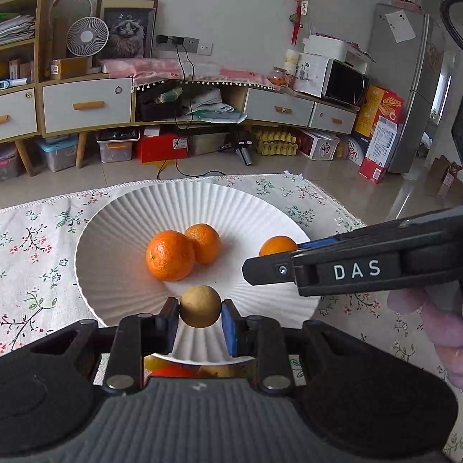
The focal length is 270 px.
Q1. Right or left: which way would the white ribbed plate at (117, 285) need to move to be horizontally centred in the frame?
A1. right

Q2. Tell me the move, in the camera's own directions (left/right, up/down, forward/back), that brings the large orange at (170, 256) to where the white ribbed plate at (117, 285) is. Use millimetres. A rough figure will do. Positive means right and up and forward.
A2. [-41, -23, -11]

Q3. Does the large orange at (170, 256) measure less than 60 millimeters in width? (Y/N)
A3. Y.

